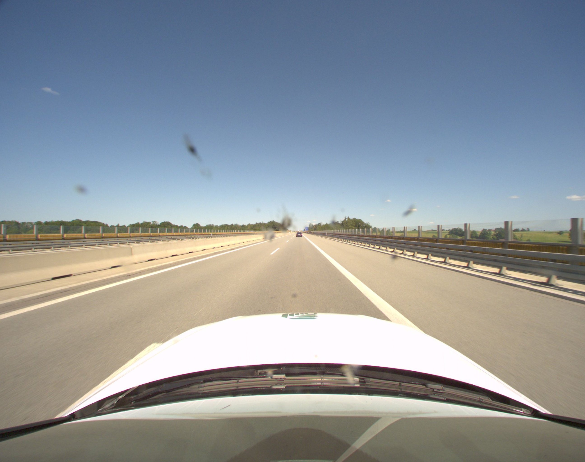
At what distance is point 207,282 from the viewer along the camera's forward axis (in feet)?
22.2

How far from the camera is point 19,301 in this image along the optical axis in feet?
16.3

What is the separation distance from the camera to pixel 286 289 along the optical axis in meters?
5.99

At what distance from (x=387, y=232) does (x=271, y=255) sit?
11633 mm

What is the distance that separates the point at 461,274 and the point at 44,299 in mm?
11898

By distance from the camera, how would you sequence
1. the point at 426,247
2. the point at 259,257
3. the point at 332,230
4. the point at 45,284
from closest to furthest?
the point at 45,284, the point at 426,247, the point at 259,257, the point at 332,230

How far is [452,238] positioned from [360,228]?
17234mm

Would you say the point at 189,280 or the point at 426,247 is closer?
the point at 189,280

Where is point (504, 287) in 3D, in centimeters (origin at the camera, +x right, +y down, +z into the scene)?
(531, 146, 558)

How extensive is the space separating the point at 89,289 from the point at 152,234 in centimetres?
3113

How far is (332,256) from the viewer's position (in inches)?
522

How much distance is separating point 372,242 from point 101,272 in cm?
1768

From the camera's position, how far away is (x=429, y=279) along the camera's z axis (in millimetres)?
6676

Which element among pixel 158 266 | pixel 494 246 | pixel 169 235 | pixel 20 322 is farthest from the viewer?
pixel 169 235

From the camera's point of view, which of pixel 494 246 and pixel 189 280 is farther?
pixel 494 246

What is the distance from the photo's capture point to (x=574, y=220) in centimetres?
621

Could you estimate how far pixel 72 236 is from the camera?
21386mm

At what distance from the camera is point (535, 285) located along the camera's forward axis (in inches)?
217

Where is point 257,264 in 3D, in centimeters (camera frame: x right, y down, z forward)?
(-189, 166, 1056)

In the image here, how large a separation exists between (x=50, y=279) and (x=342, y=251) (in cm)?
1479

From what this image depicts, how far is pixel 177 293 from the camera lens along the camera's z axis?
18.5ft

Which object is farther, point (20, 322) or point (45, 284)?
point (45, 284)

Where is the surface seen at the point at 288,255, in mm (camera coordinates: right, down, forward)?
(-557, 1666, 14518)
